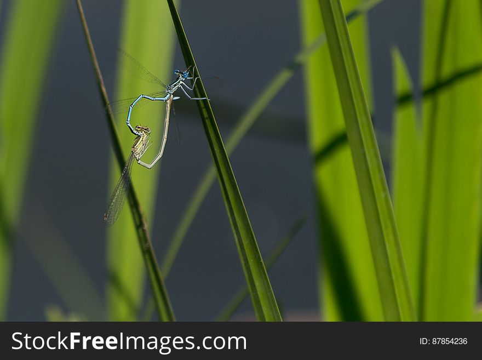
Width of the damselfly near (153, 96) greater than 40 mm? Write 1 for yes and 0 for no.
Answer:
0
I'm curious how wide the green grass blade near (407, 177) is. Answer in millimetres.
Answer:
9
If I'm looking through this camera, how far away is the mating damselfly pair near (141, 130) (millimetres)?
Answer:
183
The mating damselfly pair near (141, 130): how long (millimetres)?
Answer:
46
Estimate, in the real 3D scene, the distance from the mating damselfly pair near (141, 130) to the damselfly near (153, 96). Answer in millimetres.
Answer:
12
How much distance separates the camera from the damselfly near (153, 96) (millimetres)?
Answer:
189
